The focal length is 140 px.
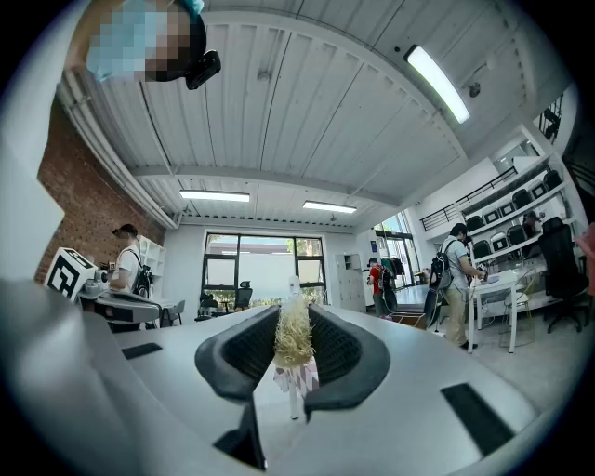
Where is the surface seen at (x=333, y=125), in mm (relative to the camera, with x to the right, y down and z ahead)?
(479, -1421, 1491)

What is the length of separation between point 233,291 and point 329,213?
340.1 cm

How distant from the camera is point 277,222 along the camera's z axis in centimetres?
408.9

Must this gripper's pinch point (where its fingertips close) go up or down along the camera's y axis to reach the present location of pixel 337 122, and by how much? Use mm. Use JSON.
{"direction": "up", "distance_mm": 1495}

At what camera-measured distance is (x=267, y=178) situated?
217.4 cm

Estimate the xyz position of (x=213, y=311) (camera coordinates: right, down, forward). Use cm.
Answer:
(-207.0, 189.1, 297.2)

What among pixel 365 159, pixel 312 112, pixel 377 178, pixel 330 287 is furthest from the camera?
pixel 330 287

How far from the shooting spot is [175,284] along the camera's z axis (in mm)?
2817

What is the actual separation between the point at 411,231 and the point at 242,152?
707.0 centimetres

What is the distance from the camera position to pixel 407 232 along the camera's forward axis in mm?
5396

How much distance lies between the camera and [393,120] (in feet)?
4.26

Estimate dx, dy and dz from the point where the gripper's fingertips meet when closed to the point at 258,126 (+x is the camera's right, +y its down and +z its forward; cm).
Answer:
(-45.6, -143.0, 135.6)

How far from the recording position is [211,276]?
3434 mm

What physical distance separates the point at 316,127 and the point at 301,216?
99.27 inches

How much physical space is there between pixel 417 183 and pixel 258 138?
339.6 centimetres

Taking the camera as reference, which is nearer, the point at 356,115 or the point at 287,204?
the point at 356,115

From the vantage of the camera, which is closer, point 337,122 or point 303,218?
point 337,122

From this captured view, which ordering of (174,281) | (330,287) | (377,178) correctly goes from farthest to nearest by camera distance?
(330,287)
(174,281)
(377,178)

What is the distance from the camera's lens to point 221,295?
3.37 meters

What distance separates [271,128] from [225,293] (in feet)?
12.54

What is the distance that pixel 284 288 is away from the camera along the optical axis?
3.91 metres

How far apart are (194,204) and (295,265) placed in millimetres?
3208

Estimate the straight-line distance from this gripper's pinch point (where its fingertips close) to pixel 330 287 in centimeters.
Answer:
429.8

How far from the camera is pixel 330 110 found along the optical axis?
1284mm

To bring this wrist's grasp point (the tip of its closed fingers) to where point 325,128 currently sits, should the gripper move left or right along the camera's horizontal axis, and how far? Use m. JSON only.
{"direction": "right", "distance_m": 0.395}

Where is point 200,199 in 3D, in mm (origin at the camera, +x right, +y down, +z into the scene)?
(-2149, -839, 2743)

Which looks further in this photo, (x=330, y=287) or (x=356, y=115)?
(x=330, y=287)
